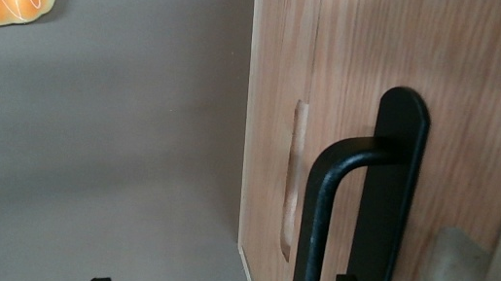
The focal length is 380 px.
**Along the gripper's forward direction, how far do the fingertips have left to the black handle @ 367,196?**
Along the tool axis, the black handle @ 367,196 sits beyond the tool tip by 0.007 meters.

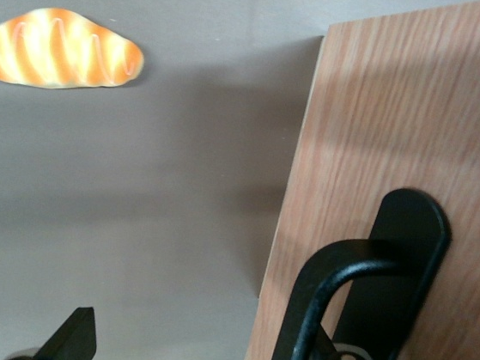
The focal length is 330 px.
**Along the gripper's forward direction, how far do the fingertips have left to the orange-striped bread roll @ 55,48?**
Along the tool axis, the orange-striped bread roll @ 55,48 sits beyond the tool tip by 0.129 meters.

